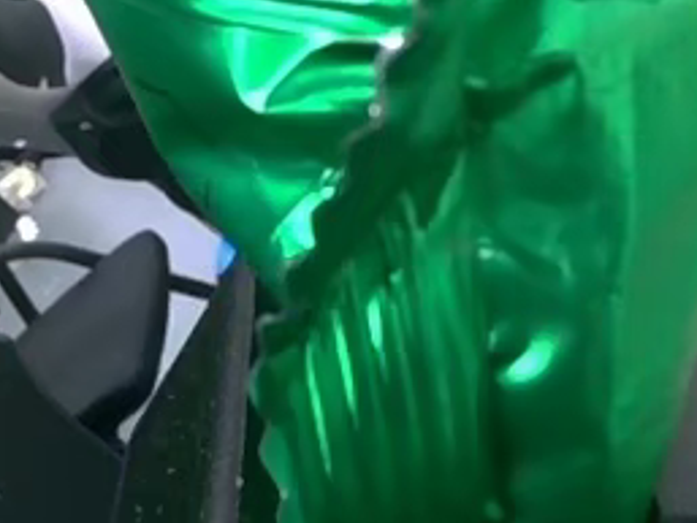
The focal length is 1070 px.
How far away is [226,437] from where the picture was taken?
6.7 centimetres

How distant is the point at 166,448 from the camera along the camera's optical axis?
71 mm

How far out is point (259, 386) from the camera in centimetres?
6.3

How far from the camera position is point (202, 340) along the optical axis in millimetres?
78

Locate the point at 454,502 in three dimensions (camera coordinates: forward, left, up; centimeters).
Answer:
(6.2, -0.6, -1.3)

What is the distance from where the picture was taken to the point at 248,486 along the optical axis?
0.07 meters

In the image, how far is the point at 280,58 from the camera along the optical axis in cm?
6.1

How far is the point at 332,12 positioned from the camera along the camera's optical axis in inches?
2.30

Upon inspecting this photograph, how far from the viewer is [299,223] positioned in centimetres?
6.2

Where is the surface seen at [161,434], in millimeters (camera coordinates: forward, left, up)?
(72, 12, -11)

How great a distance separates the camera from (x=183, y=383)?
0.247ft
